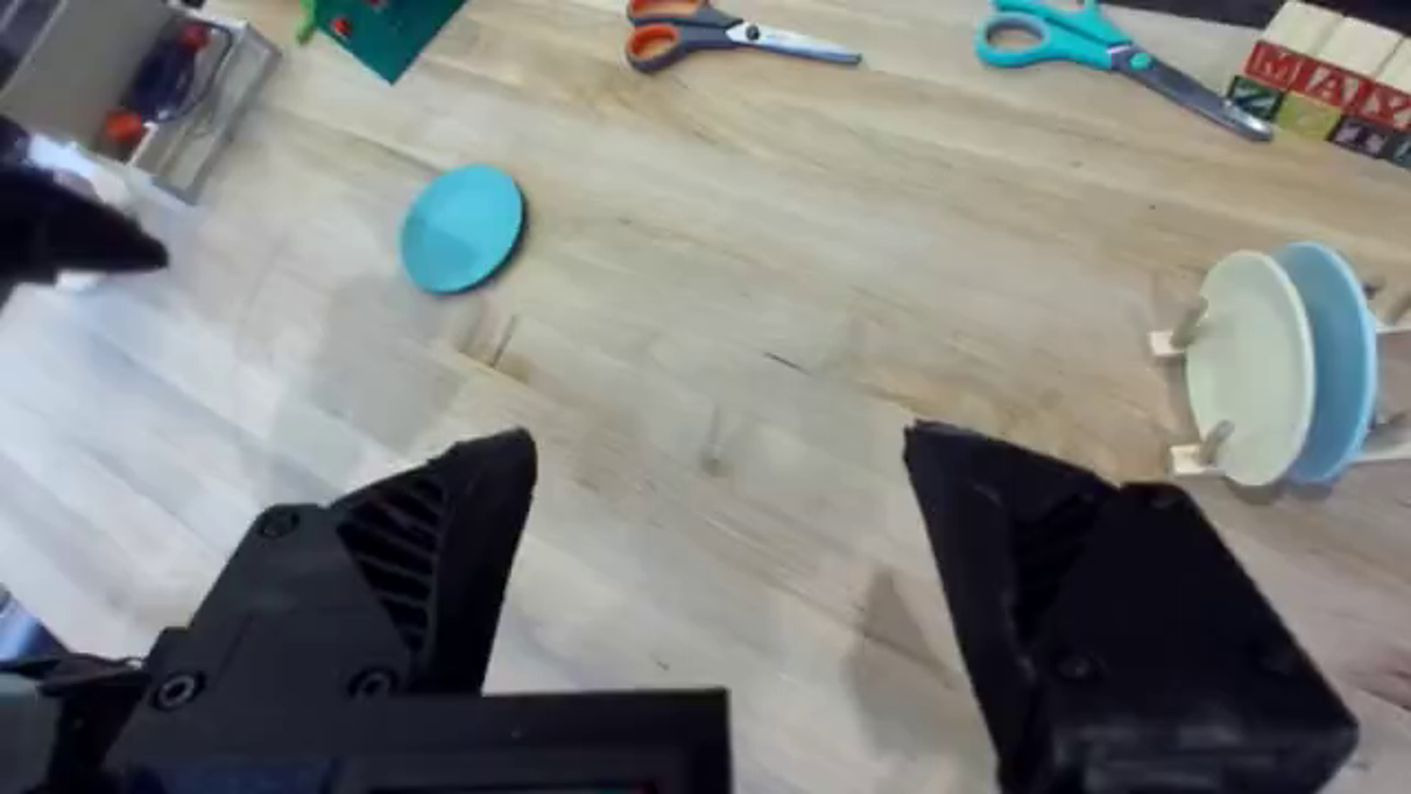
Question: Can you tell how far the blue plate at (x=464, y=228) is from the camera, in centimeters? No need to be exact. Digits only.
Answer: 66

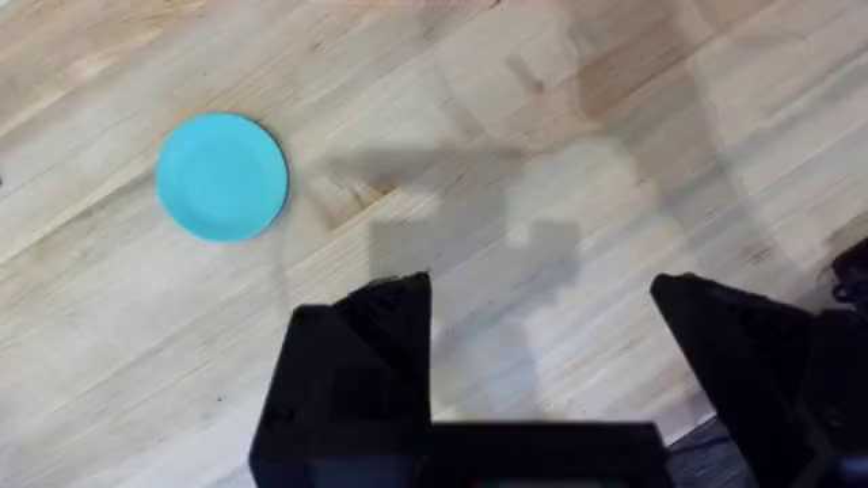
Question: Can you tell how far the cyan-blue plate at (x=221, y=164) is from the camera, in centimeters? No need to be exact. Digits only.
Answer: 45

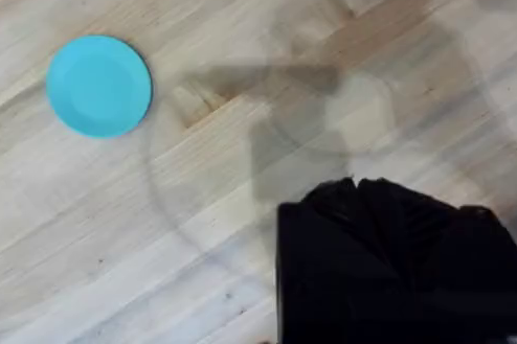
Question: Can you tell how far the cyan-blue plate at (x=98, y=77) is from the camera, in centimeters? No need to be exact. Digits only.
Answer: 43

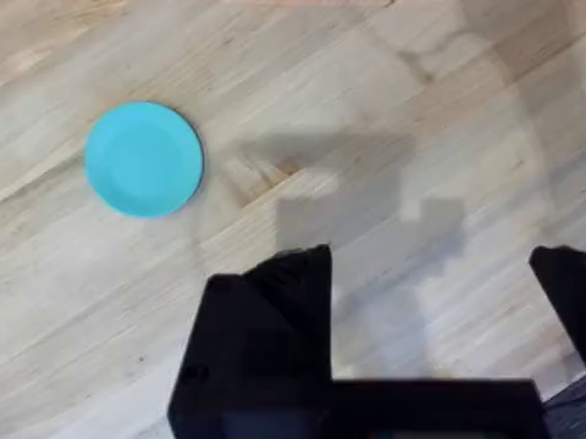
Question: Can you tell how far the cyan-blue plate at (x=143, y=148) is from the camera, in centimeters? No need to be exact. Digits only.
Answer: 45

